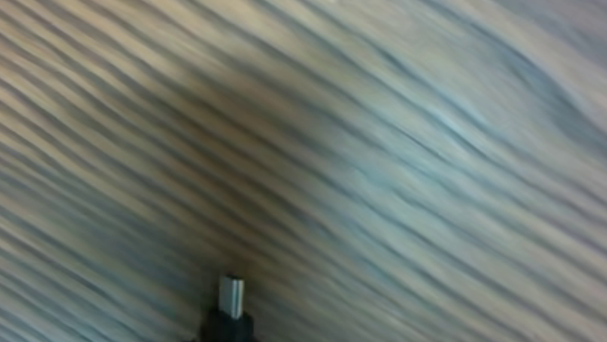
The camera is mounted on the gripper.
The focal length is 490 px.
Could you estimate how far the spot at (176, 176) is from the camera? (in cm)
10.1

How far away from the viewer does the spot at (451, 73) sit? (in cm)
10.5

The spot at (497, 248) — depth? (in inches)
4.1

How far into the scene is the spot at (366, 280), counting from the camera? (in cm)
10.3

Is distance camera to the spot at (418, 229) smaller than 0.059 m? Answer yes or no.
No

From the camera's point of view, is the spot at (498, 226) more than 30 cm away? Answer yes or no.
No

